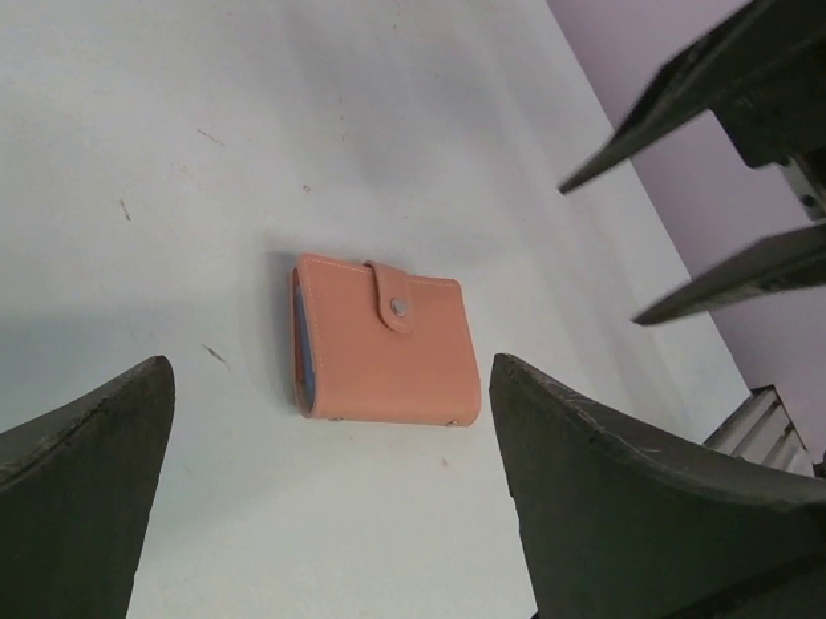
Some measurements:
Work out how far left or right the card holder at (387, 369) is from the claw. Use mm.
About 24 mm to the right.

Going 30 mm along the direction the fingers point: short of the card holder at (387, 369) still? Answer yes or no.
Yes

